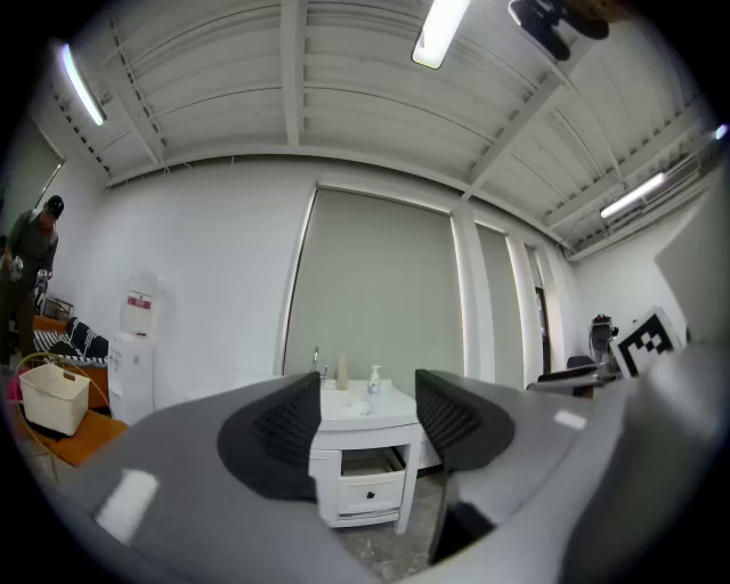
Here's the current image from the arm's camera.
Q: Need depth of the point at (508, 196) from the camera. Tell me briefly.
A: Somewhere near 1.70 meters.
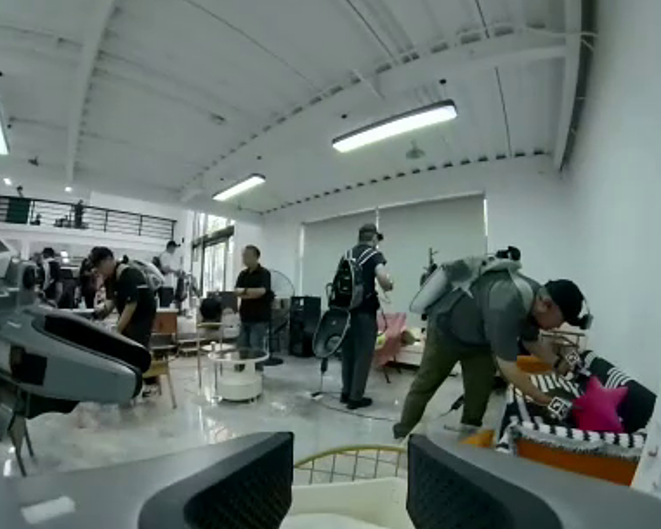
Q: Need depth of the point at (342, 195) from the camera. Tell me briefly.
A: Somewhere near 4.54 meters.
